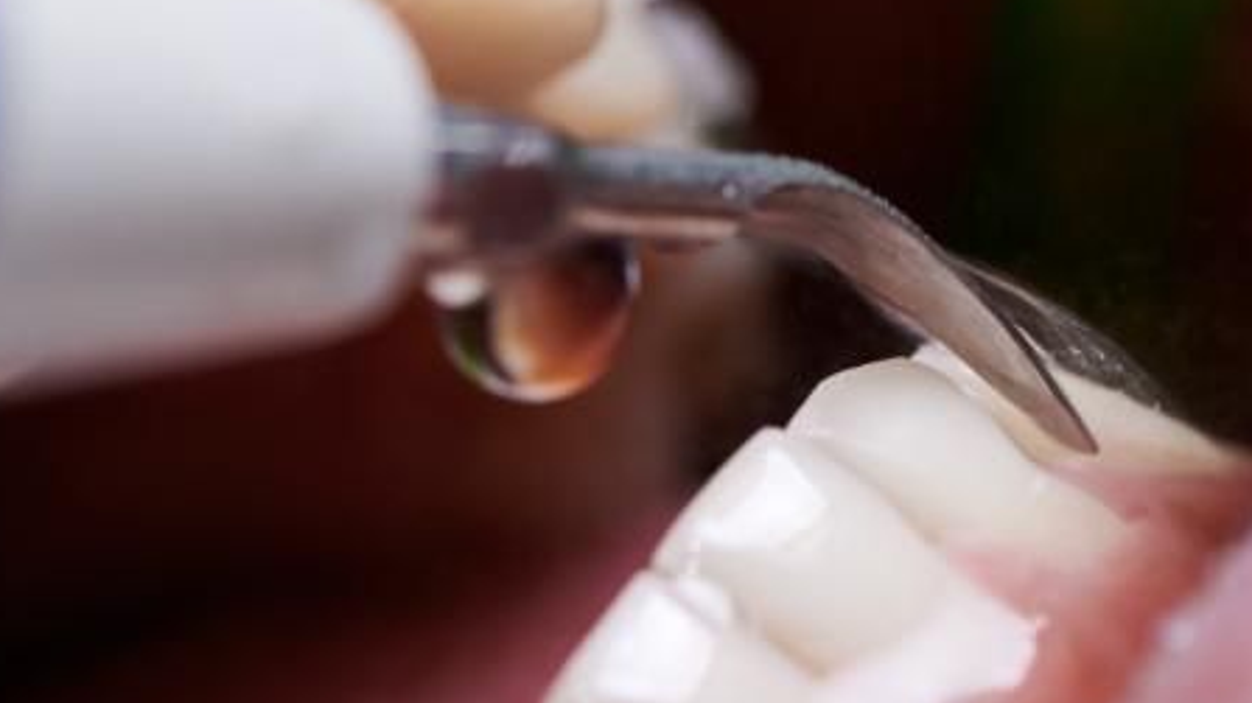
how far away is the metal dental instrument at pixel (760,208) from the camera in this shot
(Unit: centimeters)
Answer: Maybe 13.1 cm.
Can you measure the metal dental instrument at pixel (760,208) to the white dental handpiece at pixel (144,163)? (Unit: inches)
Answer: It's about 1.4 in.
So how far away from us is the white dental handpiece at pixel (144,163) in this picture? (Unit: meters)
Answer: 0.098 m.
